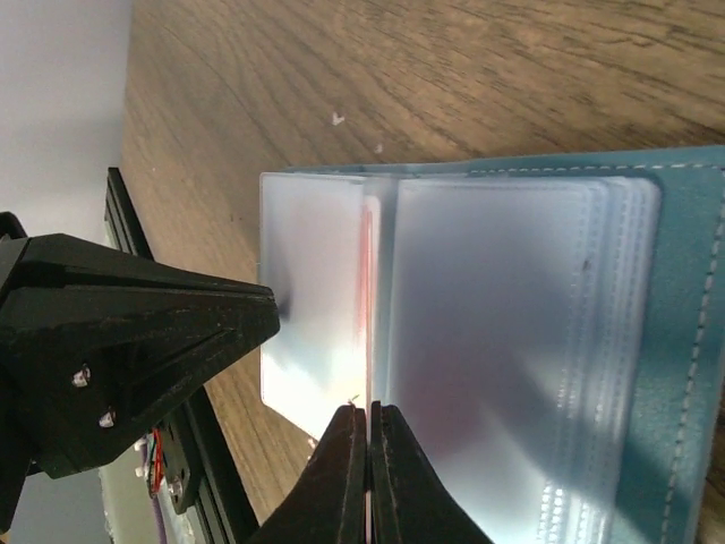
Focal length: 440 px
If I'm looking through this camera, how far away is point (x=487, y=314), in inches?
4.2 inches.
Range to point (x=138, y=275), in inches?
Roughly 5.7 inches from the viewpoint.
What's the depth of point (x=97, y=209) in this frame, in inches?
Roughly 22.5 inches from the viewpoint.
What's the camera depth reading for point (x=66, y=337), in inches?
Estimated at 4.7 inches.
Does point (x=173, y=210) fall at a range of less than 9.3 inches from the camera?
no
